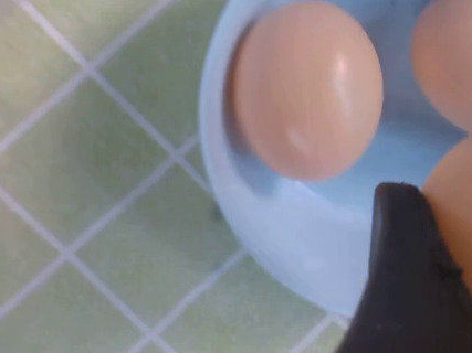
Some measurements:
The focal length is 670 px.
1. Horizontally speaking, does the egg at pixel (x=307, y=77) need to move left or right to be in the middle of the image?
Left.
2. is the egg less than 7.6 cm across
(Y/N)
Y.
